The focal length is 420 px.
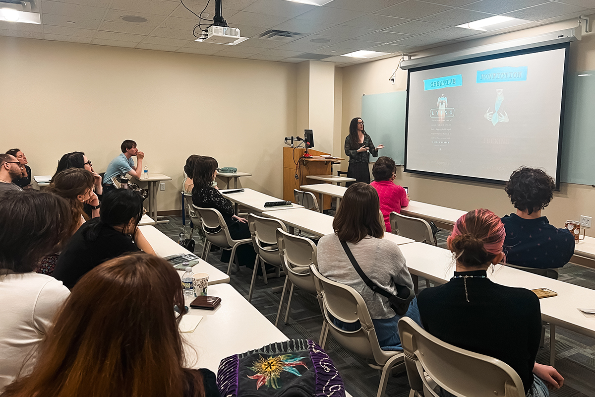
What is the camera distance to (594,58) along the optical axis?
4.73 metres

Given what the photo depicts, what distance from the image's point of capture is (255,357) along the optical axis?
1047mm

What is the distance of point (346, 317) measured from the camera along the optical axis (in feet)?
6.79

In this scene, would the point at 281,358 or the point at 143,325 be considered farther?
the point at 281,358

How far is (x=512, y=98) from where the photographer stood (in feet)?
18.1

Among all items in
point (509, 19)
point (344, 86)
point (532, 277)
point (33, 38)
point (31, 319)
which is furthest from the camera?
point (344, 86)

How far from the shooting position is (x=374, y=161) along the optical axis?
8.17 meters

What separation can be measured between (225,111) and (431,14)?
425 cm

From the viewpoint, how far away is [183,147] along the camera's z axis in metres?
7.60

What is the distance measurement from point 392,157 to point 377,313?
598 cm

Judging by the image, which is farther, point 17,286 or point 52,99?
point 52,99

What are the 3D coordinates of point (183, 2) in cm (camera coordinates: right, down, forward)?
(-119, -205, 440)

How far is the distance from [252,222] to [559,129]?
390 cm

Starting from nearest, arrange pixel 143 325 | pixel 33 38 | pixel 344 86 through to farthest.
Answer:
pixel 143 325, pixel 33 38, pixel 344 86

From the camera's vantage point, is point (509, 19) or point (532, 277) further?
point (509, 19)

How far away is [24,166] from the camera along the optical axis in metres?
5.82

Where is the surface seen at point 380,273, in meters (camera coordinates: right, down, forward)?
(0.42, 0.38, 2.13)

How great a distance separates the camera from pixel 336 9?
185 inches

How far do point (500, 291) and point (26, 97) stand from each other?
23.2ft

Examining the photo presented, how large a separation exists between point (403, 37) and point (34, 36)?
534 cm

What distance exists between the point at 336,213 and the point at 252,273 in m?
2.35

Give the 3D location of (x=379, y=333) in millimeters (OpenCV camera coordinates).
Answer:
(410, 673, 2098)

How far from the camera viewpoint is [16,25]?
540 cm
